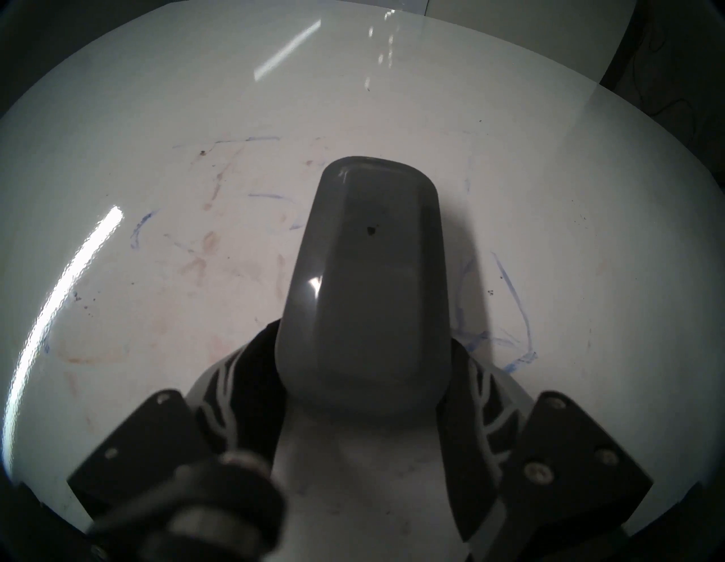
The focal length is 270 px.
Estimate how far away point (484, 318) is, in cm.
12.8
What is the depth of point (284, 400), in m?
0.096
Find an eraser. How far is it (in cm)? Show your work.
Pixel: (364, 275)
Opposite edges: (293, 273), (448, 303)
Span in pixels = √((448 - 293)² + (303 - 273)²) = 158 px
Actual span ≈ 5.9 cm
Distance from the camera = focal length · actual span / span in pixels = 270 · 5.9 / 158 = 10.1 cm
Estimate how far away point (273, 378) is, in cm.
9.1
